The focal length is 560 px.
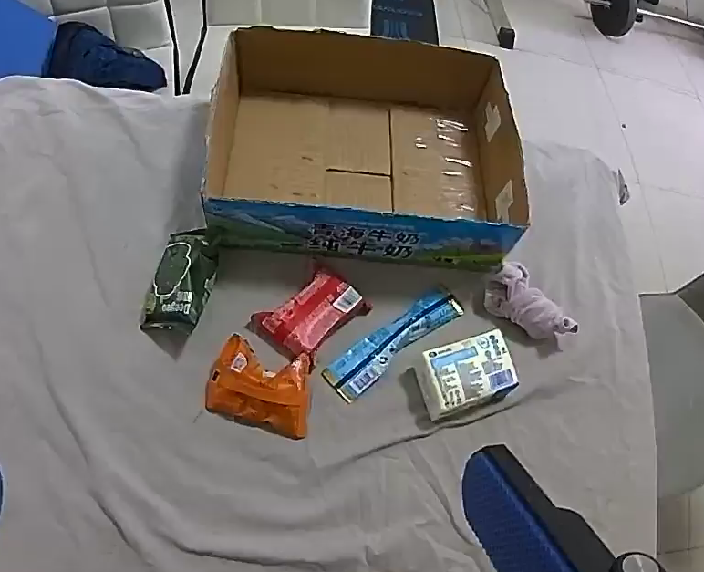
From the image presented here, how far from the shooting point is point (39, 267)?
563 mm

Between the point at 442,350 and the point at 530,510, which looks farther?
the point at 442,350

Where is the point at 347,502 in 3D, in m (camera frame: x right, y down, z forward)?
(0.002, 0.205, 0.509)

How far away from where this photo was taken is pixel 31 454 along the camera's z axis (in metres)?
0.472

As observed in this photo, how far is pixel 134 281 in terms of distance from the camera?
576 millimetres

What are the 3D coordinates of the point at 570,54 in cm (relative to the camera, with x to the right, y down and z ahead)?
(93.8, -92.4, 204.8)

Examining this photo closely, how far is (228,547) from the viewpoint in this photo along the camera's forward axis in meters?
0.470

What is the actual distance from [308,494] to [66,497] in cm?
23.6

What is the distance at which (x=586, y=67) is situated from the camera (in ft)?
6.647

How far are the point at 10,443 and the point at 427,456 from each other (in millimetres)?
422

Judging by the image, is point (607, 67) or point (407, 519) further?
point (607, 67)

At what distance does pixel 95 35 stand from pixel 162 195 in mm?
696

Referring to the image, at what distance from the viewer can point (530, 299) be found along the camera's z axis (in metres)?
0.597

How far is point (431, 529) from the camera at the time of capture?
508 millimetres

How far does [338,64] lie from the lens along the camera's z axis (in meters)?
0.668

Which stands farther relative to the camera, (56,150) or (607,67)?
(607,67)

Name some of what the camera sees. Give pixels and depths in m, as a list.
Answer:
- white tissue pack [469, 374]: 0.543 m
- empty open cardboard box [491, 119]: 0.673 m
- blue stick packet [397, 345]: 0.583 m
- green packet [177, 286]: 0.538 m
- orange packet [259, 384]: 0.521 m
- lilac cloth [528, 303]: 0.596 m

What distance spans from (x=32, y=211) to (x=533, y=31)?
211.1cm
